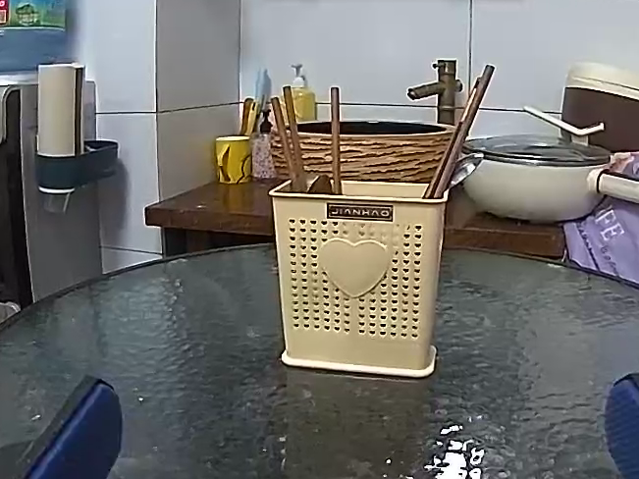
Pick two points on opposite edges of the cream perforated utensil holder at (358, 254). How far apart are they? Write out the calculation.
Actual size ≈ 13.2 cm
Edge pixels: (278, 270), (438, 281)
Size in pixels = √((438 − 278)² + (281 − 270)²) = 160 px
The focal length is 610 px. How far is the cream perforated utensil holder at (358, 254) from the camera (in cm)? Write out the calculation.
Distance = focal length × actual size ÷ size in pixels = 610 × 13.2 ÷ 160 = 50.3 cm
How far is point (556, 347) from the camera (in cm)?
55.4
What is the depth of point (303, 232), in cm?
48.8
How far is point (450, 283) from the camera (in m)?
0.745
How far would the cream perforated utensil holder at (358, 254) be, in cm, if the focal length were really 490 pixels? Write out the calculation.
Distance = focal length × actual size ÷ size in pixels = 490 × 13.2 ÷ 160 = 40.4 cm
